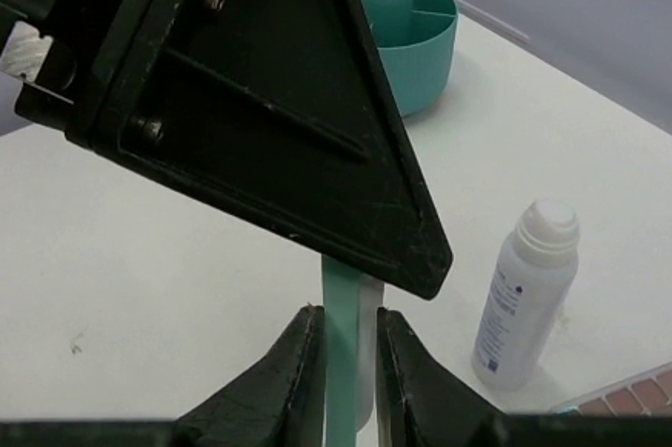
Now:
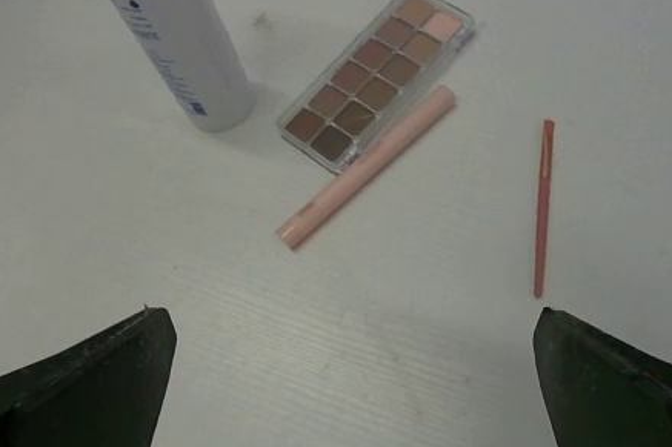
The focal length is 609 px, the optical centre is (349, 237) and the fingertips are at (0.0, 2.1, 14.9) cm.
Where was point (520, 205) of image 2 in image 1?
out of view
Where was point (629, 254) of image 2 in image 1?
out of view
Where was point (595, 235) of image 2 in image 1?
out of view
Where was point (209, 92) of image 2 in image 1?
[510, 360]
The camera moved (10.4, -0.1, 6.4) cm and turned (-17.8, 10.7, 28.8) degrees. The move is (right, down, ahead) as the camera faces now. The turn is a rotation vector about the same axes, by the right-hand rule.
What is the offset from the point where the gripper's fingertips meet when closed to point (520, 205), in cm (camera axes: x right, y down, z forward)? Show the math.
In image 1: out of view, so can't triangulate
Estimated depth ≈ 32.6 cm
Right of the camera = (x − centre x) × depth ÷ focal length = (520 − 349) × 32.6 ÷ 609 = 9.2 cm
Down from the camera = (y − centre y) × depth ÷ focal length = (205 − 237) × 32.6 ÷ 609 = -1.7 cm
From the fingertips = (right, down, depth) − fingertips = (9.2, -1.7, 32.6) − (0.0, 2.1, 14.9) = (9.2, -3.8, 17.7) cm
Between the fingers? no
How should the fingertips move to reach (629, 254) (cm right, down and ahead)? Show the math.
In image 1: out of view, so can't triangulate
Estimated depth ≈ 30.9 cm
Right of the camera = (x − centre x) × depth ÷ focal length = (629 − 349) × 30.9 ÷ 609 = 14.2 cm
Down from the camera = (y − centre y) × depth ÷ focal length = (254 − 237) × 30.9 ÷ 609 = 0.9 cm
From the fingertips = (right, down, depth) − fingertips = (14.2, 0.9, 30.9) − (0.0, 2.1, 14.9) = (14.2, -1.2, 16.0) cm
Between the fingers? no
